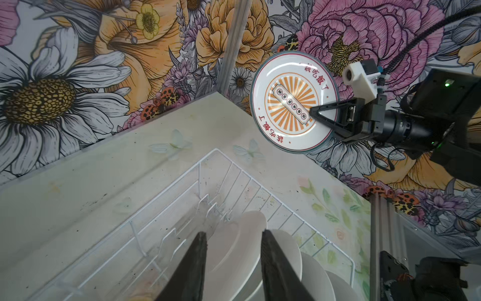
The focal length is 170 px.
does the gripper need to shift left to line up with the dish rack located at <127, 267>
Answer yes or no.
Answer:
yes
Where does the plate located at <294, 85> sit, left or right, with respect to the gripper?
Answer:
The lateral correction needed for the plate located at <294, 85> is to the right.
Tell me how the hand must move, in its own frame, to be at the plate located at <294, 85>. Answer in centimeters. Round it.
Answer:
Measured from the fingertips in the tool frame, the plate located at <294, 85> lies 12 cm right, 4 cm up and 27 cm forward.
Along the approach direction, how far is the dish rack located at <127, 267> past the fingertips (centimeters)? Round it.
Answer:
The along-axis distance from the fingertips to the dish rack located at <127, 267> works out to 12 cm.
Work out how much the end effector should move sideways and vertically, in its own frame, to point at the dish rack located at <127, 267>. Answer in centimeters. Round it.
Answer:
Aligning the claw with the dish rack located at <127, 267> in the end effector's frame takes 18 cm left and 22 cm down.
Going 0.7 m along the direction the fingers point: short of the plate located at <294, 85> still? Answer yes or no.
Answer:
no
